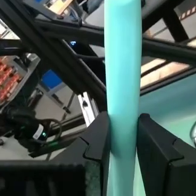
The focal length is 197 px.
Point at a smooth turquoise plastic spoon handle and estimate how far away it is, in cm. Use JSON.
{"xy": [122, 57], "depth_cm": 8.5}
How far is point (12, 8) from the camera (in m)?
0.243
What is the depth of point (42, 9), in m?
0.249
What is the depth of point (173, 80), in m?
0.362
